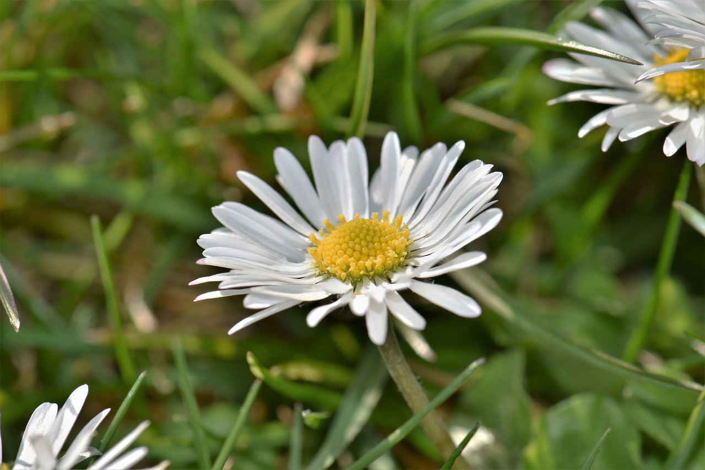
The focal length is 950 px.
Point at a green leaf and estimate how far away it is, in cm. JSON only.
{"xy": [519, 39], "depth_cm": 7.7}
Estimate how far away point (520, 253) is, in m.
0.092
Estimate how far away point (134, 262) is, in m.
0.099
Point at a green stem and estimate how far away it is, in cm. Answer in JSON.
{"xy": [660, 270], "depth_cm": 7.5}
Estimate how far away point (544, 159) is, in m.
0.095
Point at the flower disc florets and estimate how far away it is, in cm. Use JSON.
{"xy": [361, 247], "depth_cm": 6.8}
